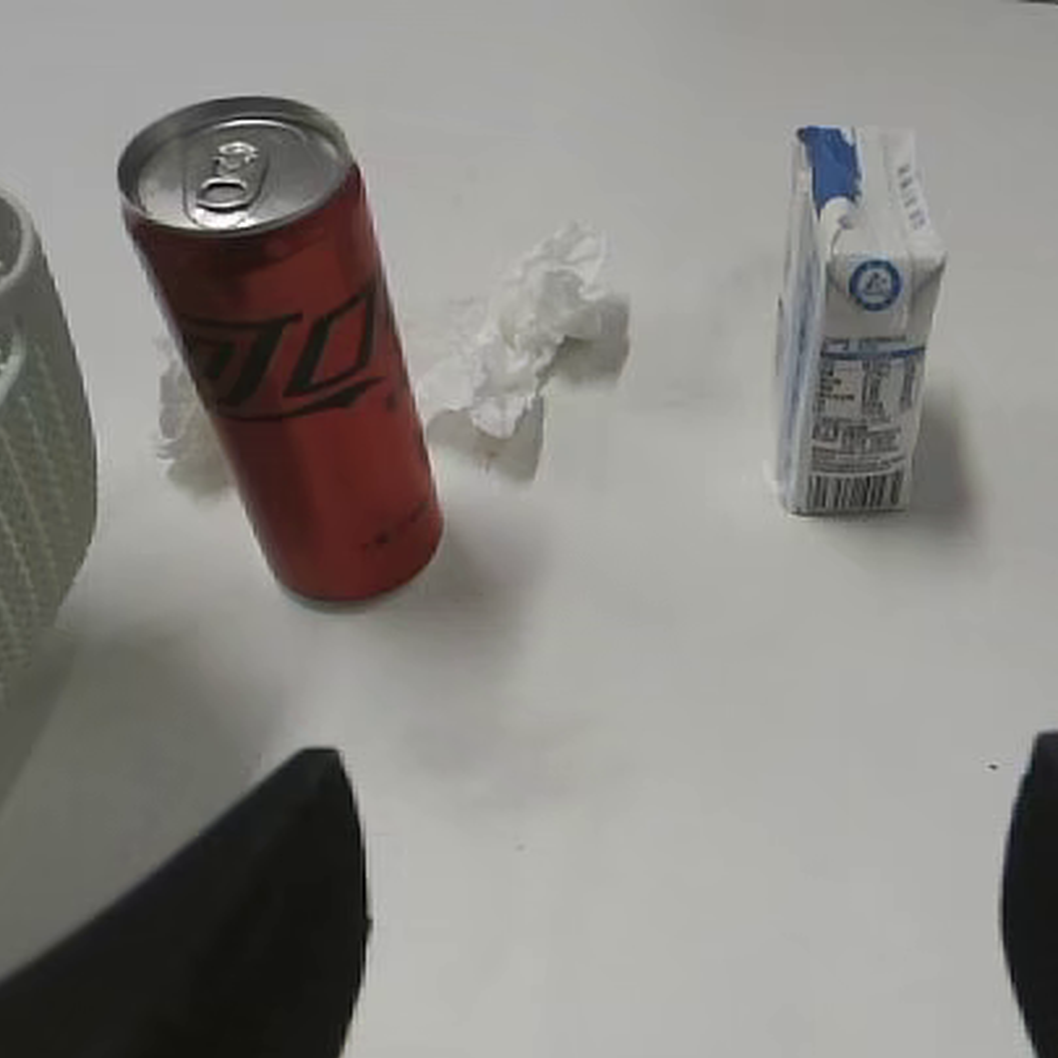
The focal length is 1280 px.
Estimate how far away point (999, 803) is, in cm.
35.5
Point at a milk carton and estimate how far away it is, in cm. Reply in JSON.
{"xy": [865, 249], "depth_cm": 34.3}
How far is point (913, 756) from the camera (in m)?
0.364
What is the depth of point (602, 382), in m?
0.459
